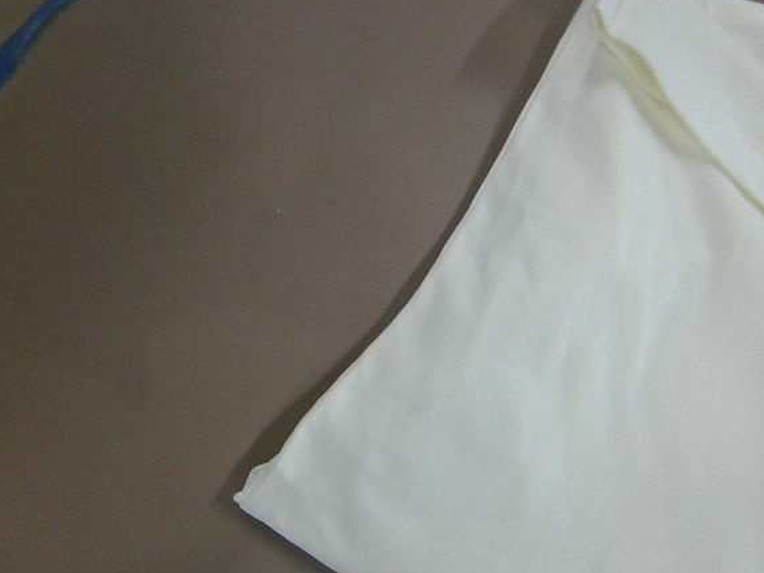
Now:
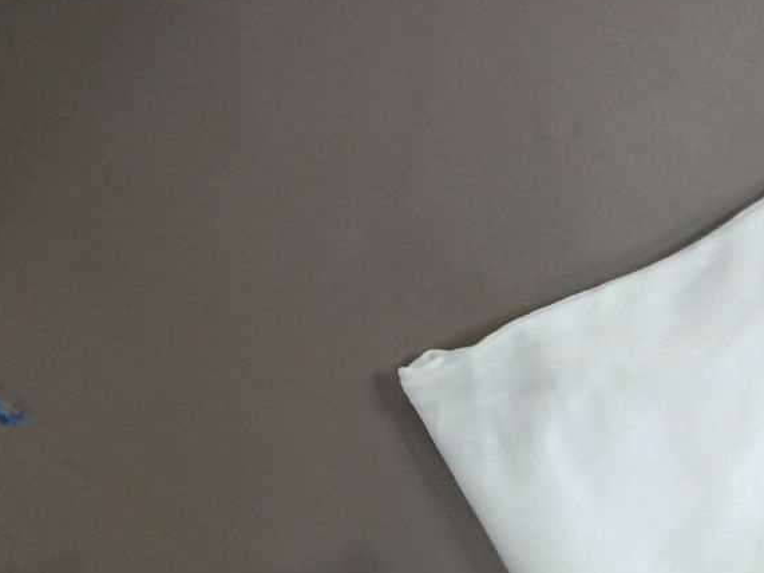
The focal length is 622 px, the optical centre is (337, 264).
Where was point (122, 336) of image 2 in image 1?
out of view
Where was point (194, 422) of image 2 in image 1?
out of view
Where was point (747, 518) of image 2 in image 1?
out of view
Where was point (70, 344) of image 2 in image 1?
out of view
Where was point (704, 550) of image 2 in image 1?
out of view
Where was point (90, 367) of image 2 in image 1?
out of view
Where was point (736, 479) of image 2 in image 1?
out of view
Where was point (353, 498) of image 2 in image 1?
out of view
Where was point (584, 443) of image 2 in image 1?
out of view
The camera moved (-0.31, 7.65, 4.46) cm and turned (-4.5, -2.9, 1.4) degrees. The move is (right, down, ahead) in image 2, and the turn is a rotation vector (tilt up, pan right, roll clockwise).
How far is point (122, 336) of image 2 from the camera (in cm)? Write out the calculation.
Same point in image 1: out of view, so can't triangulate
Estimated depth ≈ 18.1 cm
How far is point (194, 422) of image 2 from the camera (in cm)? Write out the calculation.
Same point in image 1: out of view, so can't triangulate
Estimated depth ≈ 18.2 cm
